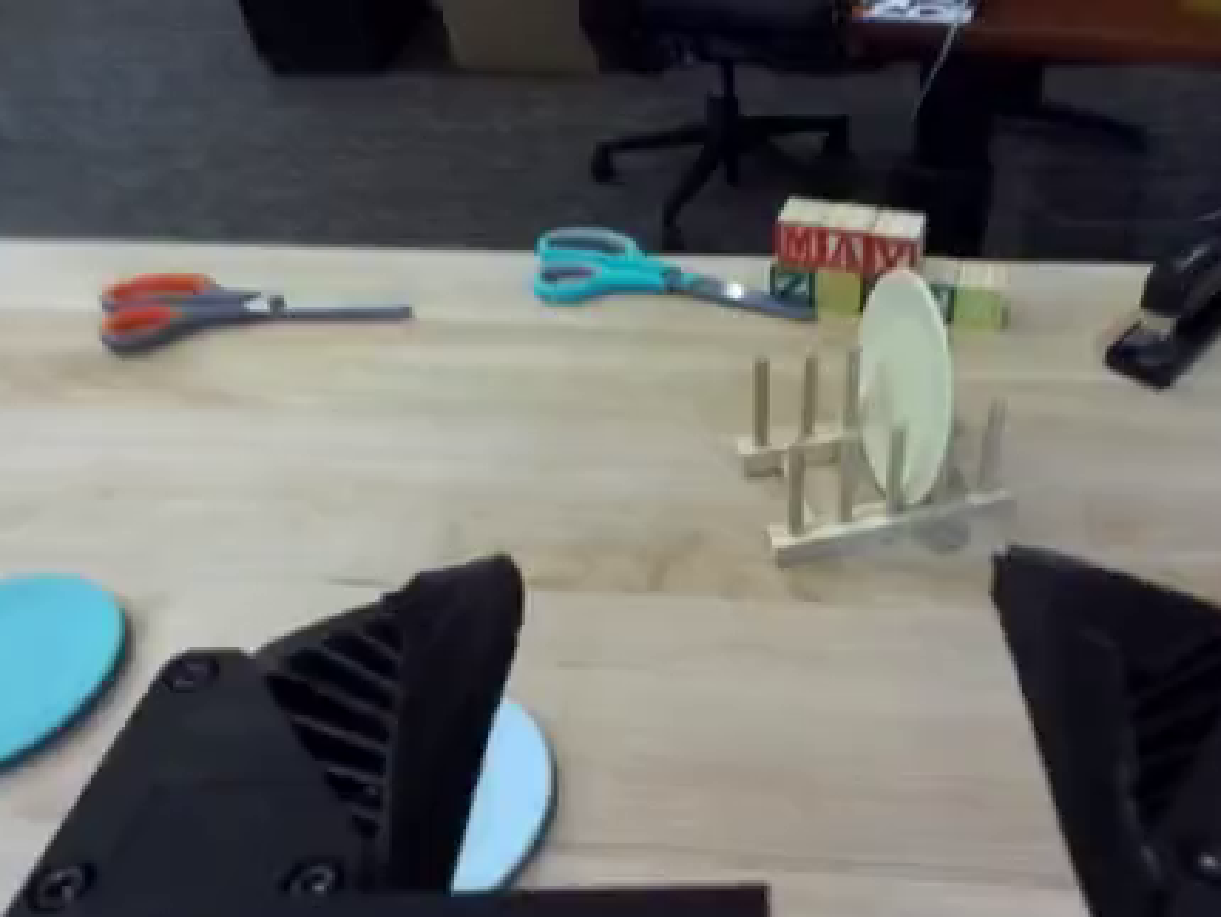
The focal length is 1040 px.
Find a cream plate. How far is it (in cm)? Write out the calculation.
Pixel: (904, 367)
Opposite edges: (907, 271), (907, 501)
Span in pixels = 501 - 271 = 230 px
Actual span: about 11.0 cm
Depth = focal length * actual span / span in pixels = 1040 * 11.0 / 230 = 49.7 cm
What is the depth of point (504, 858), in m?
0.405
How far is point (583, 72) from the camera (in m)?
3.236
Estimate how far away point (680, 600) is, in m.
0.506
